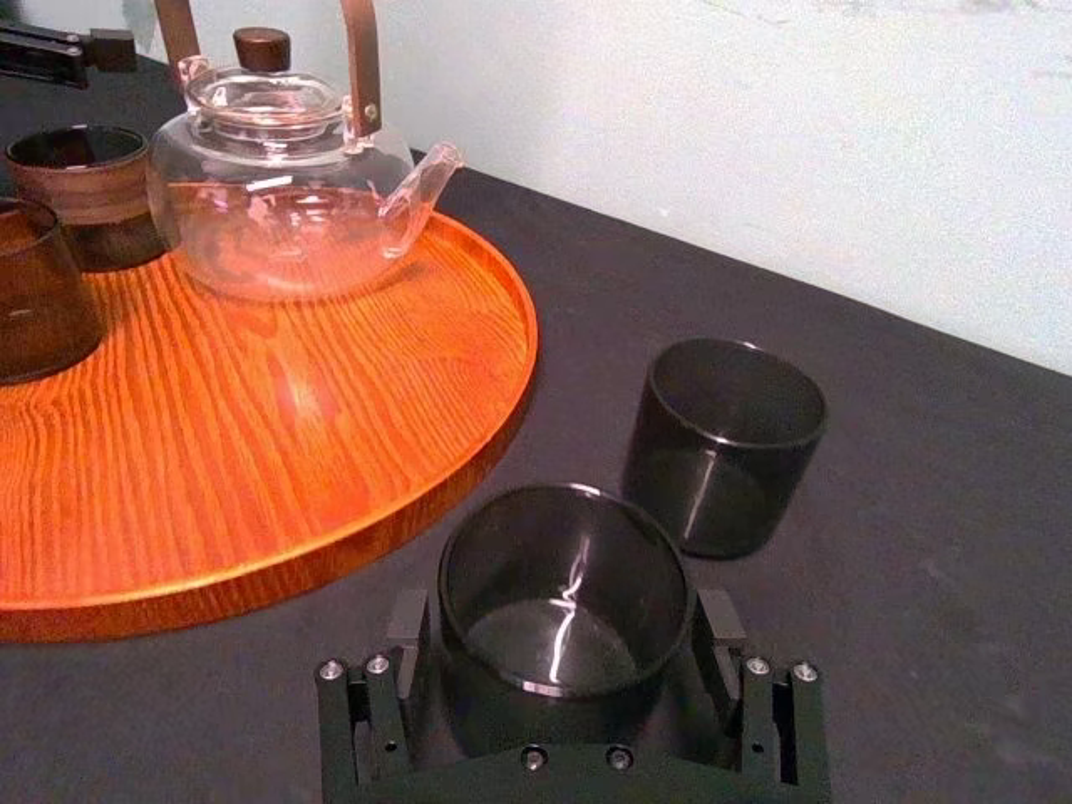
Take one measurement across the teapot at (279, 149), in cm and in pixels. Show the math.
Physical size ≈ 15.8 cm
Opposite edges: (151, 149), (456, 149)
Size in pixels = 456 − 151 = 305 px
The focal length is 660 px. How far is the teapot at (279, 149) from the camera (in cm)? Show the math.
Depth = focal length × physical size ÷ size in pixels = 660 × 15.8 ÷ 305 = 34.2 cm
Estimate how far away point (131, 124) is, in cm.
55.9
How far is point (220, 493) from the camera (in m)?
0.254
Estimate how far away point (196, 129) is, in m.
0.327
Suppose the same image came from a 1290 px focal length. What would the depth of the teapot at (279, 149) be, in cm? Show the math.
Depth = focal length × physical size ÷ size in pixels = 1290 × 15.8 ÷ 305 = 66.8 cm
